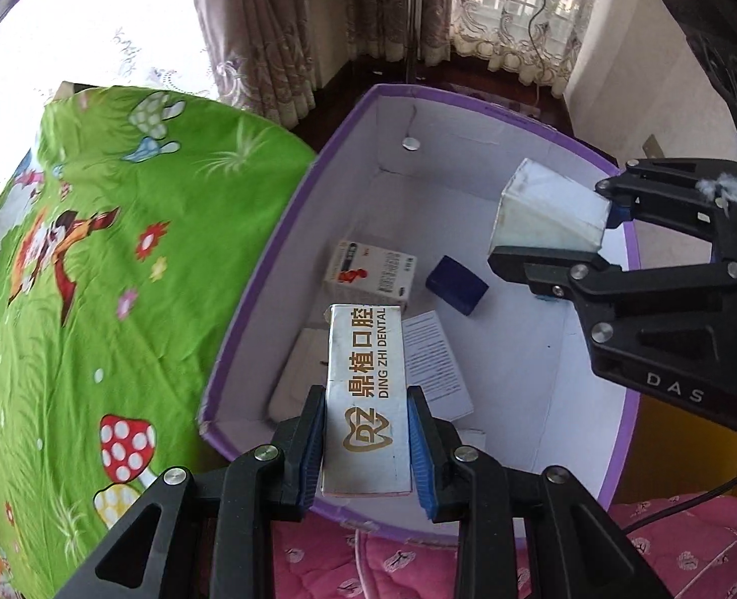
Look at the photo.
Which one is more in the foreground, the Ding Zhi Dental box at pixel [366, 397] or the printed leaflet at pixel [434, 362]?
That's the Ding Zhi Dental box.
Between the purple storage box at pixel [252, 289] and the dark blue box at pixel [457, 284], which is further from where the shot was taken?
The dark blue box is the more distant one.
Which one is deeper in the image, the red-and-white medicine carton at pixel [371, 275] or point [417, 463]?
The farther one is the red-and-white medicine carton at pixel [371, 275].
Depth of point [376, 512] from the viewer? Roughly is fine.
Approximately 5 in.
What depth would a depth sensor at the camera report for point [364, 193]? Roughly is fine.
Estimated at 12 in.
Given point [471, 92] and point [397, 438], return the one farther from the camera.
Farther: point [471, 92]
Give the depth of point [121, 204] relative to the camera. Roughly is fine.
Depth: 8 in.
